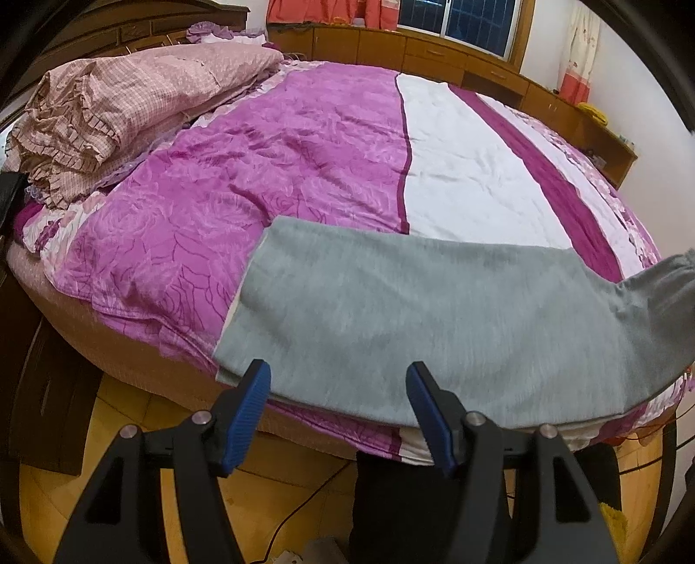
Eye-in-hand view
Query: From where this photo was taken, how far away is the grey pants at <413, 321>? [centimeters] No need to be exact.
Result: That's 19 cm.
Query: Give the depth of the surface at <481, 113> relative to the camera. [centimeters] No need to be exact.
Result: 68 cm from the camera.
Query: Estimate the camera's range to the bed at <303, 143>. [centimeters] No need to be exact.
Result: Approximately 33 cm.
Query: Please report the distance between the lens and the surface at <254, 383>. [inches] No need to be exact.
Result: 4 in from the camera.
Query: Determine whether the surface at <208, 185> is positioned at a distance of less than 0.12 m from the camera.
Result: no
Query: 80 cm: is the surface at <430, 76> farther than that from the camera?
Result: yes
